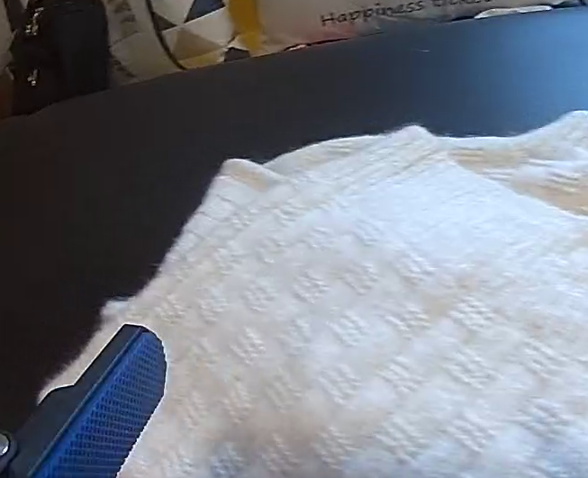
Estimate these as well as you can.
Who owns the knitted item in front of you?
I can't tell from the photo who owns it.

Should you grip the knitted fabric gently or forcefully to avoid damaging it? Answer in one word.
Gently

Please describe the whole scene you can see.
A cream knitted garment with a textured checked pattern lies on a smooth dark surface. A blue, ridged gripper finger reaches in from the lower left. Behind the surface are patterned fabric, some pale material with writing on it, and something black at the upper left.

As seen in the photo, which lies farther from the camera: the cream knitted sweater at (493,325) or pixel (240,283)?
Pixel (240,283).

